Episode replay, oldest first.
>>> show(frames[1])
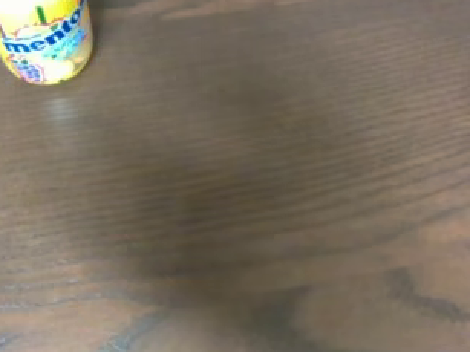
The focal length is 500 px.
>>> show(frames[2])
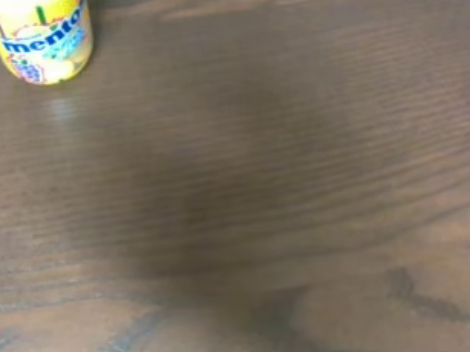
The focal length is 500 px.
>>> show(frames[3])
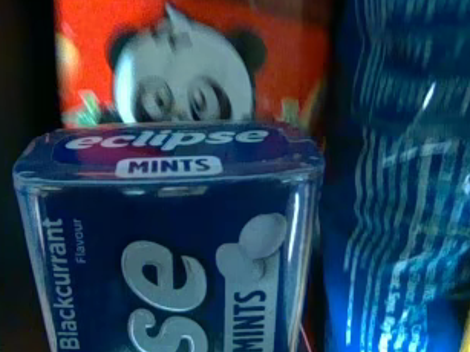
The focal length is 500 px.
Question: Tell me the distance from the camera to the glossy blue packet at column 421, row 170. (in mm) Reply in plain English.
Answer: Close to 89 mm.

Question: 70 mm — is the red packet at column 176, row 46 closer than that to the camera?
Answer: no

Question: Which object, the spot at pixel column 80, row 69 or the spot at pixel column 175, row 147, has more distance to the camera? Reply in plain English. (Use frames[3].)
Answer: The spot at pixel column 80, row 69 lies farther out.

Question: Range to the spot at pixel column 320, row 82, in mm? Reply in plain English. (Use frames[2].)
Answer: Roughly 319 mm.

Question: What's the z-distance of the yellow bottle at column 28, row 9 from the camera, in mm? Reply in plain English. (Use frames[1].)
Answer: Depth: 226 mm.

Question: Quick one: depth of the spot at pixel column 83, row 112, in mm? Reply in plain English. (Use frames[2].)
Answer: About 289 mm from the camera.

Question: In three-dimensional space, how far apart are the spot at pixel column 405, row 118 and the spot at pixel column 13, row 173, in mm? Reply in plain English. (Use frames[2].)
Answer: My estimate is 234 mm.

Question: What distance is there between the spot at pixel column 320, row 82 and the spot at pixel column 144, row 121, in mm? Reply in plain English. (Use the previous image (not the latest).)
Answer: Straight line: 111 mm.

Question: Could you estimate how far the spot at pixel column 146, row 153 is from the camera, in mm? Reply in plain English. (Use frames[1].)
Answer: I'd estimate 286 mm.

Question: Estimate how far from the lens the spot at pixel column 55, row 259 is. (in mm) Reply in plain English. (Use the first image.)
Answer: It's 257 mm away.

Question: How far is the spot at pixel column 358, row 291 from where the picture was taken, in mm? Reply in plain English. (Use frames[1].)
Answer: The spot at pixel column 358, row 291 sits about 275 mm away.

